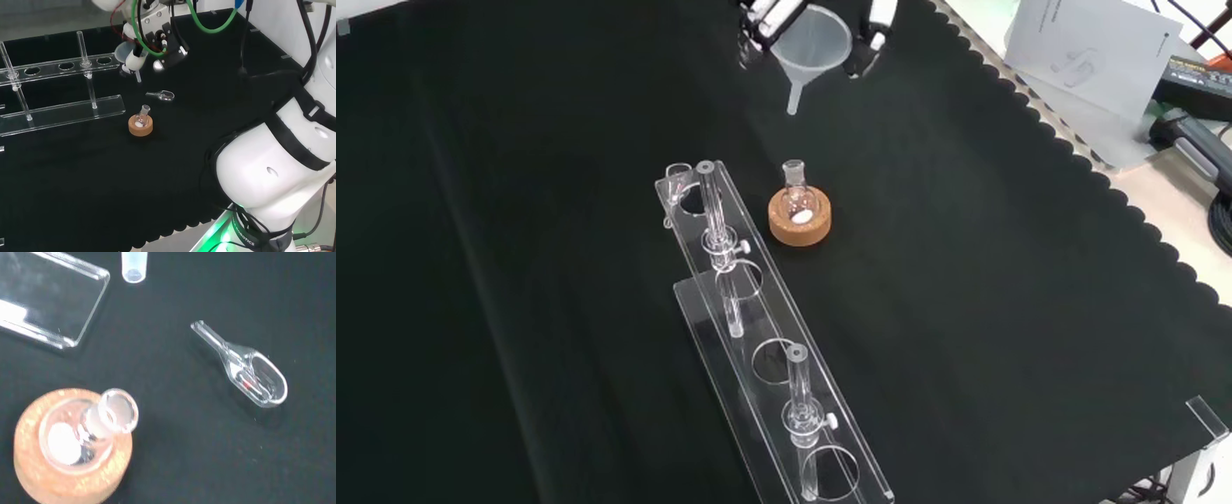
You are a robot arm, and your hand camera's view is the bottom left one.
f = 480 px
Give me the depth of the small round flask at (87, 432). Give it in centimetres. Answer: The camera is 31.2 cm from the small round flask at (87, 432).
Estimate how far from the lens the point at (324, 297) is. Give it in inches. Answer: 21.0 in or so.
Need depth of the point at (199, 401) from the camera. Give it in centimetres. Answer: Approximately 41.1 cm.
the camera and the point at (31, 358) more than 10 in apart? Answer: yes
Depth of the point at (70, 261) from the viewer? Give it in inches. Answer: 17.9 in from the camera.
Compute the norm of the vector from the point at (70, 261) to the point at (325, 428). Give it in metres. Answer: Roughly 0.282 m.
